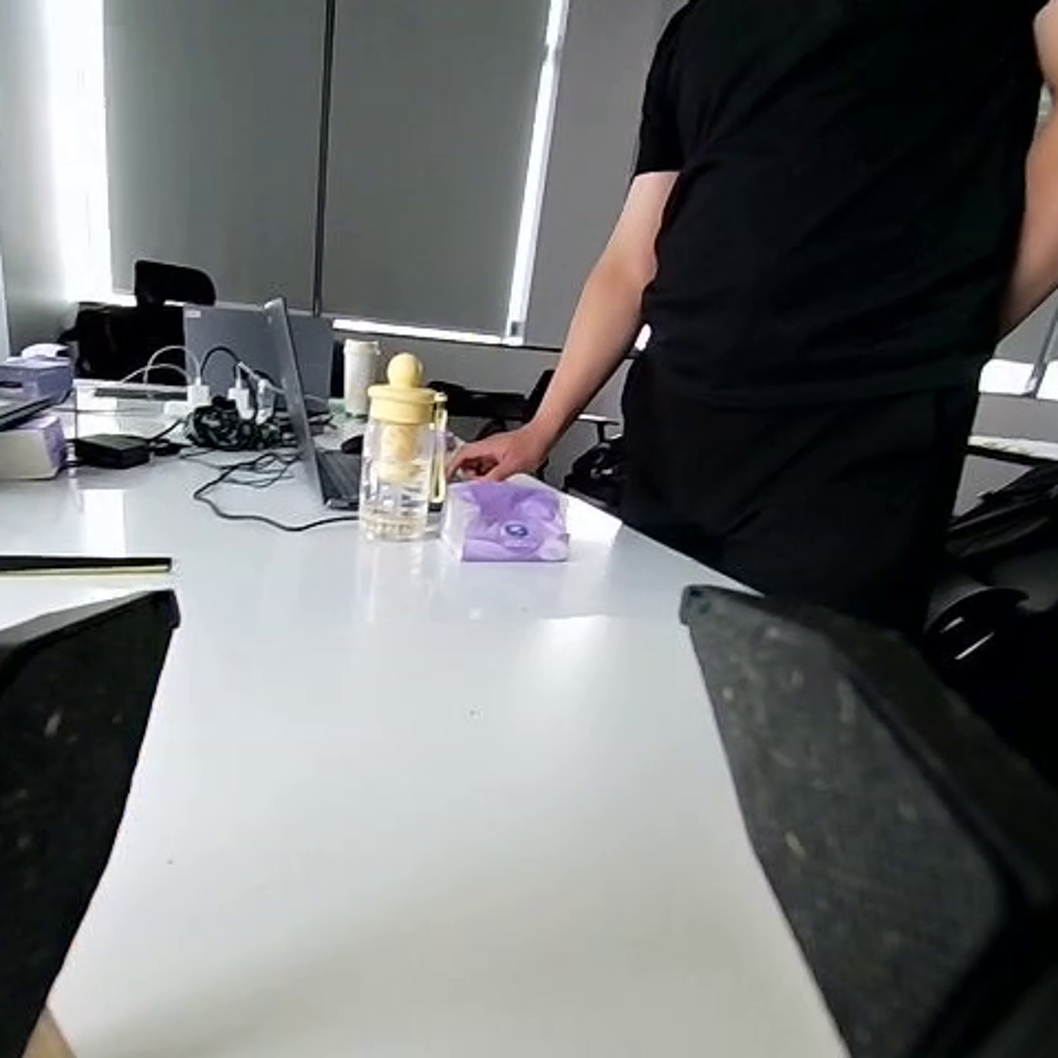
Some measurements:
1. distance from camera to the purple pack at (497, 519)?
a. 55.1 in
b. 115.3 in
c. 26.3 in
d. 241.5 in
c
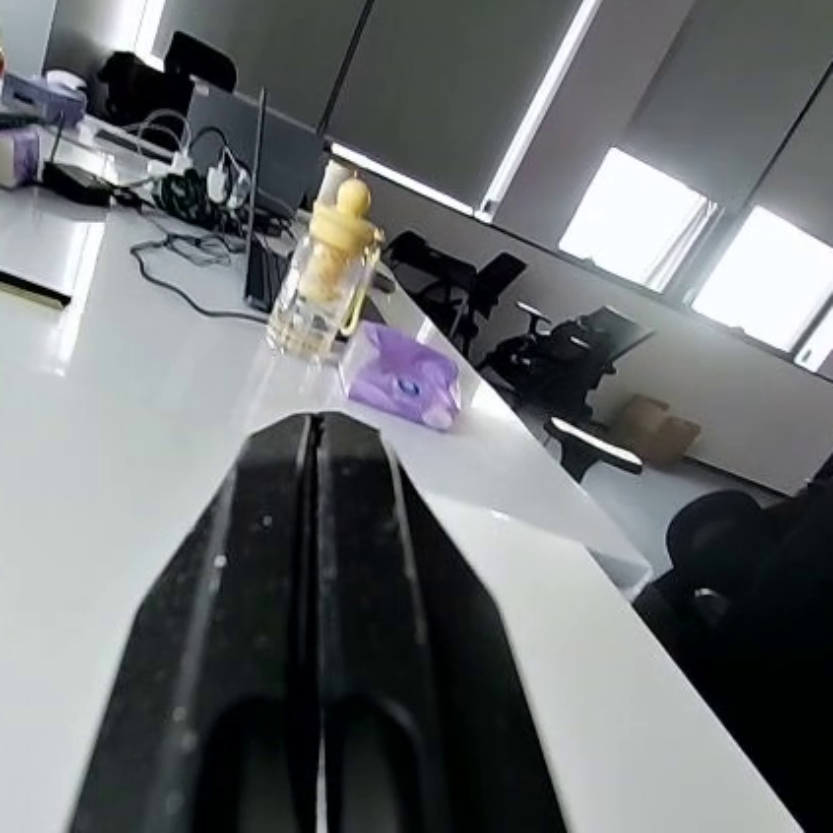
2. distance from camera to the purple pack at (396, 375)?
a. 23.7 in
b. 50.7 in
a
